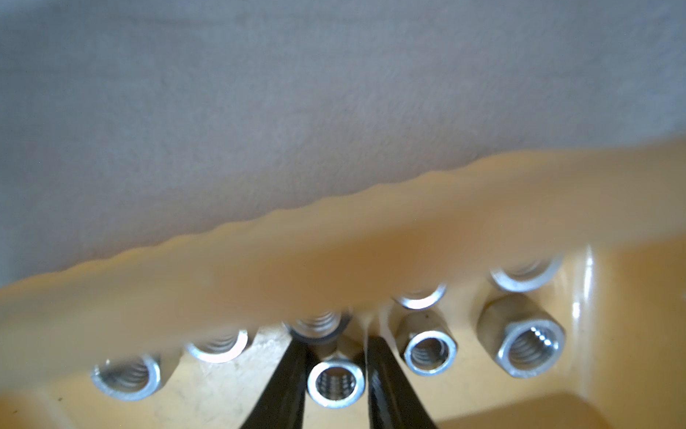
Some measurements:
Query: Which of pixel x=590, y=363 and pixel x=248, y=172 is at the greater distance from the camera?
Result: Pixel x=590, y=363
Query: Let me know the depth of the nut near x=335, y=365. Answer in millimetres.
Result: 85 millimetres
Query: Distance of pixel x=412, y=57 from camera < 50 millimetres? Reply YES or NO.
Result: NO
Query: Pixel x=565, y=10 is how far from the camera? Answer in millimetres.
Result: 73 millimetres
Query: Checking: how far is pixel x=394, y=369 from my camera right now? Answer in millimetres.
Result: 77 millimetres
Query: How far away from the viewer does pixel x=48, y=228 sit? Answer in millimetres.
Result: 84 millimetres
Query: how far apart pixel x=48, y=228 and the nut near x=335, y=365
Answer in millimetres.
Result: 109 millimetres
